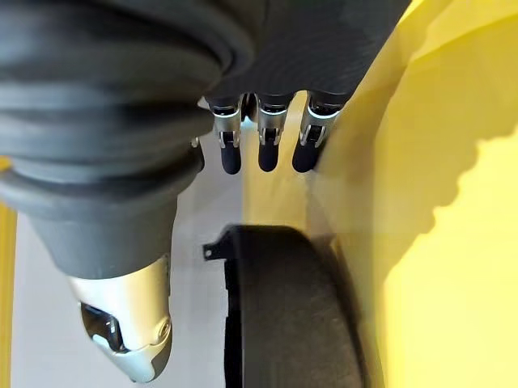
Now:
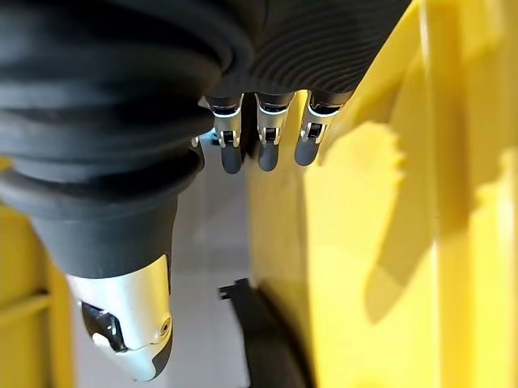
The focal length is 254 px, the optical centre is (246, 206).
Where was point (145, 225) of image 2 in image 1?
on the gripper
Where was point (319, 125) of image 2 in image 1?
on the gripper
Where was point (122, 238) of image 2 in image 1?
on the gripper
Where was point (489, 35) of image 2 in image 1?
out of view
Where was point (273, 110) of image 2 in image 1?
on the gripper
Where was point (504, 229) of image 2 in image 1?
out of view
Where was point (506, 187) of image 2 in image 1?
out of view
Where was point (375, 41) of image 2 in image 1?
on the gripper
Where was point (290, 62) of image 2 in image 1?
on the gripper
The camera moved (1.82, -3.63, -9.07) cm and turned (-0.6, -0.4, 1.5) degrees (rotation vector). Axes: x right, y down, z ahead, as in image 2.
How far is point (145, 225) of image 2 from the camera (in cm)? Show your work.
In image 1: it moves with the camera, so can't triangulate
Depth ≈ 6.2 cm
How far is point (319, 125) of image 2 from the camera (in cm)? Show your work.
In image 1: it moves with the camera, so can't triangulate
Depth ≈ 13.3 cm
